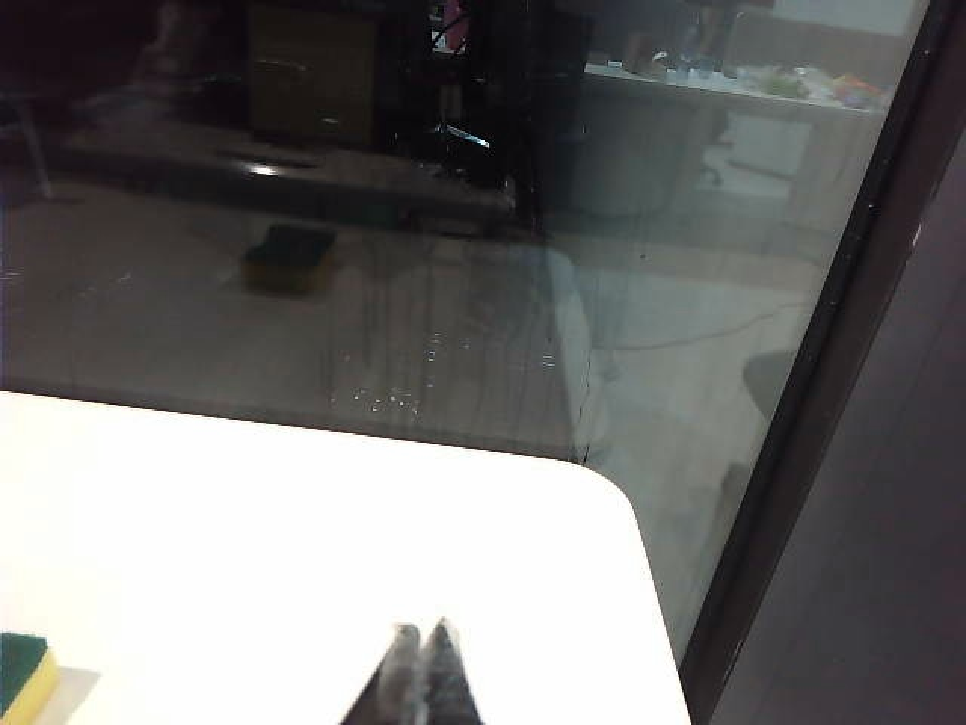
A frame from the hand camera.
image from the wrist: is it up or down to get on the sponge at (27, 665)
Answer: down
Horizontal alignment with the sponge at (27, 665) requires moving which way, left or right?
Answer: left
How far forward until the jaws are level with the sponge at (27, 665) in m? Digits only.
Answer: 0.103
